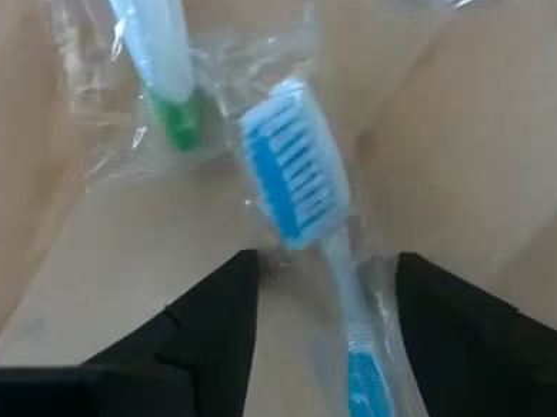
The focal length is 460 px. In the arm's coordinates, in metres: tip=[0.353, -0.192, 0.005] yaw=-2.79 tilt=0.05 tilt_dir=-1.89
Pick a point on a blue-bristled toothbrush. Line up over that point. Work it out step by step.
Blue-bristled toothbrush: at (302, 202)
Where the gripper would land: (326, 269)
Offset right in the picture ~ -0.007 m
Offset up in the picture ~ 0.019 m
Picture right, in the arm's axes = (cos(yaw), sin(yaw)) = (cos(-2.79), sin(-2.79)) = (-0.939, -0.344)
Picture up, in the arm's axes = (-sin(yaw), cos(yaw)) = (0.344, -0.939)
Move = offset right * picture right + offset up * picture up = -0.007 * (-0.939, -0.344) + 0.019 * (0.344, -0.939) = (0.013, -0.015) m
Target = tip + move = (0.353, -0.192) + (0.013, -0.015) = (0.366, -0.207) m
Distance to move = sqrt(0.013**2 + (-0.015)**2) = 0.01985 m
Lined up before moving (within 0.02 m)? 0.01985 < 0.02, so yes
